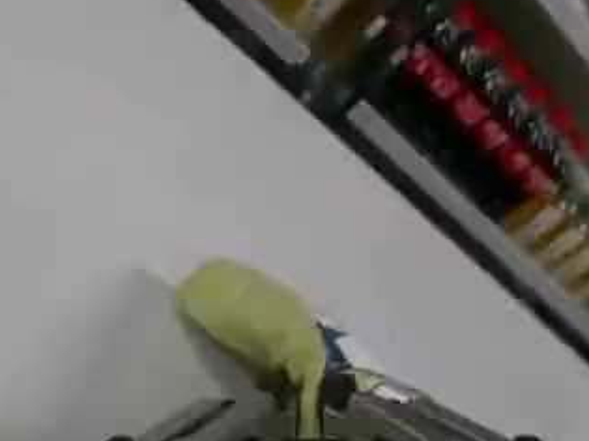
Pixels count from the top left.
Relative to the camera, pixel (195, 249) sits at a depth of 11.4 inches.
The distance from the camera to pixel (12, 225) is 8.4 inches.
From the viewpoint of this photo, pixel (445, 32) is 42.5 inches away.
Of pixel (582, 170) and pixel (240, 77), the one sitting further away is pixel (582, 170).
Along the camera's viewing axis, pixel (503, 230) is 50.5 inches out.
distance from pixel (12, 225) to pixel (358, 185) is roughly 14.7 inches
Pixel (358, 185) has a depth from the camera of 21.7 inches.
